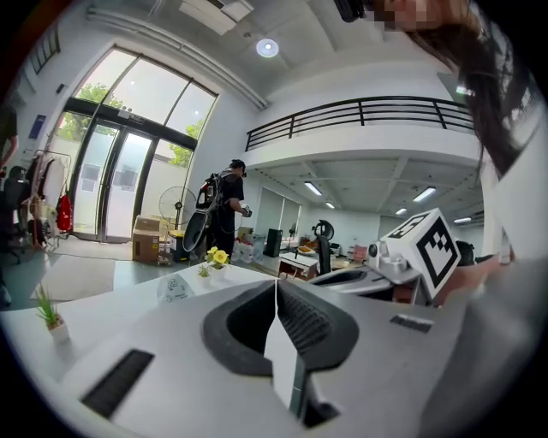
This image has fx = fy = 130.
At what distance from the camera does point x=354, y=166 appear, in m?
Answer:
2.520 m
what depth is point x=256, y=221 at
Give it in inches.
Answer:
168.4 in
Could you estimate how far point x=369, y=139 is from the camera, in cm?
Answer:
148.5 cm
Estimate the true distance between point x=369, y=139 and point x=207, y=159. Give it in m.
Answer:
3.309 m
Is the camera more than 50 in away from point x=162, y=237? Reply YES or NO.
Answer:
YES
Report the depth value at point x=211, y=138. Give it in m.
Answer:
2.741 m
